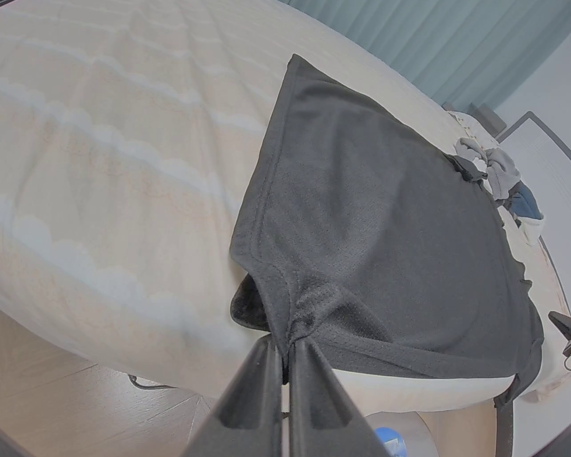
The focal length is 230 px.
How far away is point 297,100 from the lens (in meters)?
0.243

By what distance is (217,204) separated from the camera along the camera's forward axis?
0.134 meters

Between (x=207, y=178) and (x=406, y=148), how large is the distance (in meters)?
0.318

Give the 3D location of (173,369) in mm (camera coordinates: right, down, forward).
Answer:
(-57, 72, 101)

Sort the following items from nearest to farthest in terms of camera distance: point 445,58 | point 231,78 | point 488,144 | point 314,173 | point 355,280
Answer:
point 355,280 < point 314,173 < point 231,78 < point 488,144 < point 445,58

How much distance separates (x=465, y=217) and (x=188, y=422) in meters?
0.632

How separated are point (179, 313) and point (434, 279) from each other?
213 millimetres

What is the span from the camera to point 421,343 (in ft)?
0.477

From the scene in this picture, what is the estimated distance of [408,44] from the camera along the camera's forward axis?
1.142 meters

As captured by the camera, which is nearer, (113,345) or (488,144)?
(113,345)

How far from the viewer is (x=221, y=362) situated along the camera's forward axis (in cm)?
10.3

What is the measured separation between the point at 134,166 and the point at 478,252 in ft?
1.348

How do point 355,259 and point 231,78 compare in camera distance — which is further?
point 231,78

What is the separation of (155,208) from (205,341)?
7.4cm

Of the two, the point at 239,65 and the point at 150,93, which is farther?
the point at 239,65

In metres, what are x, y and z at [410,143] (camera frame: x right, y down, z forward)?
(0.216, -0.144, 0.354)

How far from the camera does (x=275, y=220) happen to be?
14.5cm

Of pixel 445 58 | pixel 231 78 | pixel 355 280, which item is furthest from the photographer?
pixel 445 58

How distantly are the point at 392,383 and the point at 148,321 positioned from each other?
0.495ft

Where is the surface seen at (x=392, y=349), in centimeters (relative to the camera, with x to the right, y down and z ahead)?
(6.8, 7.8, 13.1)

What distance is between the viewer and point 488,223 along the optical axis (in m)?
0.373

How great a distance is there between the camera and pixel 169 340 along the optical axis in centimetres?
9.6

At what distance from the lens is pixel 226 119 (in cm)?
17.8
